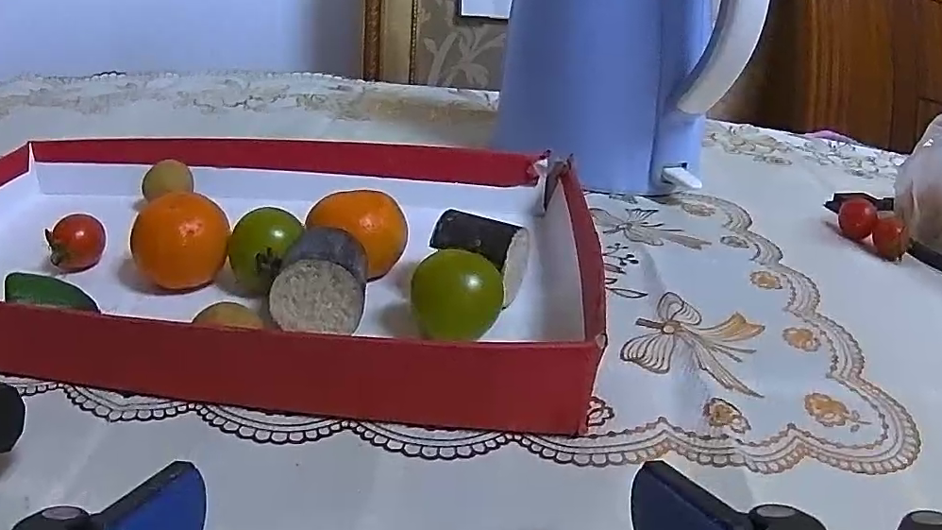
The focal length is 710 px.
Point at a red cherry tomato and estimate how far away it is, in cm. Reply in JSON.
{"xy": [78, 240], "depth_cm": 29.3}
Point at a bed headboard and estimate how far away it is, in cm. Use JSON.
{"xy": [891, 23], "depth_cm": 89.9}
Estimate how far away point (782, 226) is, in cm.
40.7
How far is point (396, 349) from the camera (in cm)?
20.2
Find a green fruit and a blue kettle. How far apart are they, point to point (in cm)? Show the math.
Green fruit: pixel (456, 287), depth ≈ 25.1 cm
Blue kettle: pixel (618, 61), depth ≈ 40.2 cm
Gap in the image plane ≈ 17.8 cm
Depth gap = 40.2 - 25.1 = 15.1 cm
Straight-line distance = √(gap in the image plane² + depth gap²) = √(17.8² + 15.1²) = 23.3 cm
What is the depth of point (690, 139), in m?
0.426
